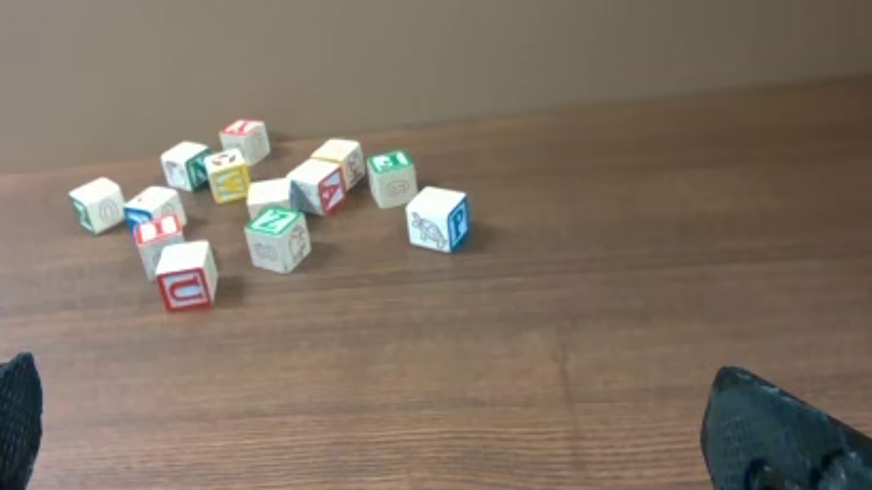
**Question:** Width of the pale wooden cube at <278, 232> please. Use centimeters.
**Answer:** About 3.9 cm.

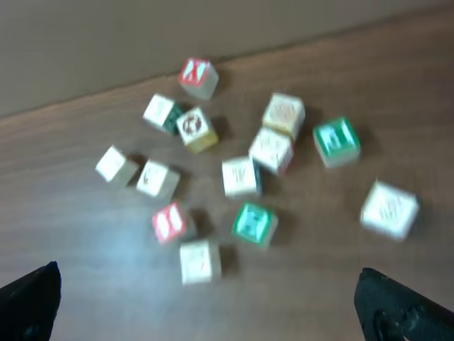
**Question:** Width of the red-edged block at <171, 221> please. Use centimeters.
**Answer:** About 3.6 cm.

